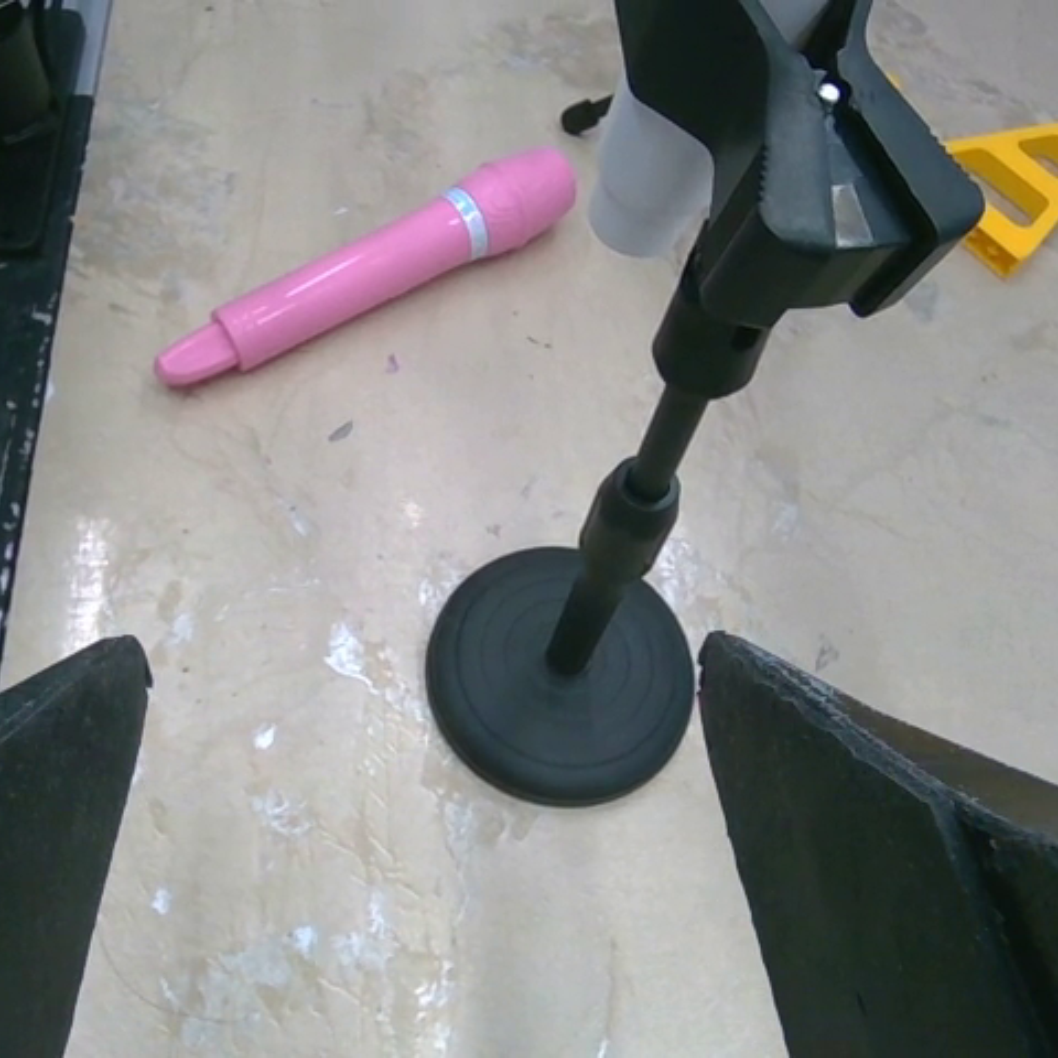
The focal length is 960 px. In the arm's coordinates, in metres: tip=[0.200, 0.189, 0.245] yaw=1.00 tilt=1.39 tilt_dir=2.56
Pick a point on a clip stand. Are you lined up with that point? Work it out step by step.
Clip stand: at (847, 203)
Going straight down, the gripper lands at: (380, 967)
Gap right in the image ≈ 0.068 m
Gap up in the image ≈ 0.071 m
Image right, in the arm's axes = (cos(yaw), sin(yaw)) = (cos(1.00), sin(1.00)) = (0.540, 0.841)
Image up, in the arm's axes = (-sin(yaw), cos(yaw)) = (-0.841, 0.540)
Move = gap right × image right + gap up × image up = 0.068 × (0.540, 0.841) + 0.071 × (-0.841, 0.540) = (-0.023, 0.096) m
Goal = tip + move = (0.200, 0.189) + (-0.023, 0.096) = (0.177, 0.285) m
Length of the move = √((-0.023)² + 0.096²) = 0.099 m
Lined up (within 0.02 m)? 0.099 ≥ 0.02, so no
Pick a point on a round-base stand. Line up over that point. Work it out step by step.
Round-base stand: at (569, 739)
Going straight down, the gripper lands at: (380, 967)
Gap right in the image ≈ 0.071 m
Gap up in the image ≈ 0.080 m
Image right, in the arm's axes = (cos(yaw), sin(yaw)) = (cos(1.00), sin(1.00)) = (0.540, 0.841)
Image up, in the arm's axes = (-sin(yaw), cos(yaw)) = (-0.841, 0.540)
Move = gap right × image right + gap up × image up = 0.071 × (0.540, 0.841) + 0.080 × (-0.841, 0.540) = (-0.029, 0.103) m
Goal = tip + move = (0.200, 0.189) + (-0.029, 0.103) = (0.171, 0.292) m
Length of the move = √((-0.029)² + 0.103²) = 0.107 m
Lined up already (within 0.02 m)? 0.107 ≥ 0.02, so no
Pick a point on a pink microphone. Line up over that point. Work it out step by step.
Pink microphone: at (510, 197)
Going straight down, the gripper lands at: (380, 967)
Gap right in the image ≈ 0.055 m
Gap up in the image ≈ 0.349 m
Image right, in the arm's axes = (cos(yaw), sin(yaw)) = (cos(1.00), sin(1.00)) = (0.540, 0.841)
Image up, in the arm's axes = (-sin(yaw), cos(yaw)) = (-0.841, 0.540)
Move = gap right × image right + gap up × image up = 0.055 × (0.540, 0.841) + 0.349 × (-0.841, 0.540) = (-0.264, 0.235) m
Goal = tip + move = (0.200, 0.189) + (-0.264, 0.235) = (-0.064, 0.424) m
Length of the move = √((-0.264)² + 0.235²) = 0.353 m
Lined up already (within 0.02 m)? 0.353 ≥ 0.02, so no
